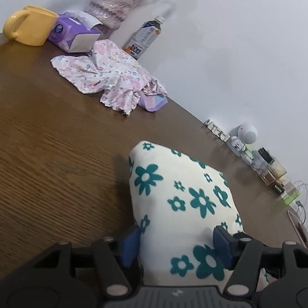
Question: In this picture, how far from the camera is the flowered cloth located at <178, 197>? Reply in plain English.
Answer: Around 6.4 inches.

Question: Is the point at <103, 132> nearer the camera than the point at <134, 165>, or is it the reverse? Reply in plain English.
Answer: The point at <134, 165> is closer.

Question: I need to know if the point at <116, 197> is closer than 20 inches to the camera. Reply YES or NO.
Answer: YES

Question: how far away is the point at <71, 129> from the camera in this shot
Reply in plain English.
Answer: 9.5 inches.

